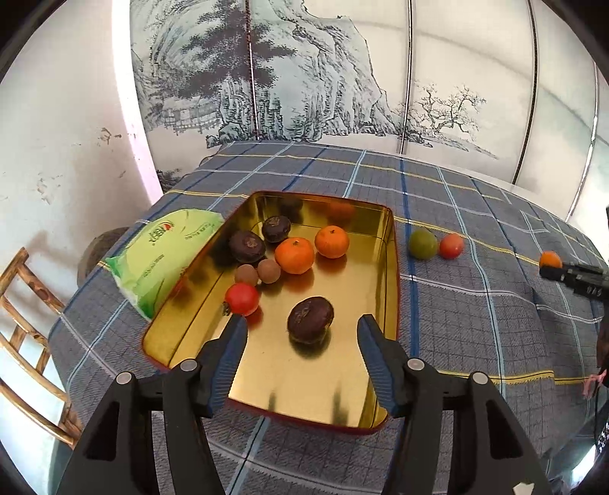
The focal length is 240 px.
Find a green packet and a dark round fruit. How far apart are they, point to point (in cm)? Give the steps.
Green packet: at (153, 262), depth ~ 19.0 cm
Dark round fruit: at (309, 320), depth ~ 18.0 cm
Gap across the image ~ 15.4 cm
Depth gap = 19.0 - 18.0 = 1.0 cm
Distance = sqrt(gap across the image**2 + depth gap**2) = sqrt(15.4**2 + 1.0**2) = 15.4 cm
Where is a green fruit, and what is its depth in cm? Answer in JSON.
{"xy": [421, 243], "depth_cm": 24.9}
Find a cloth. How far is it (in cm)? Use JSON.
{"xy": [483, 310], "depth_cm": 20.5}
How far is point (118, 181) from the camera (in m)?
0.706
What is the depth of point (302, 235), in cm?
30.2
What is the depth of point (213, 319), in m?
0.210
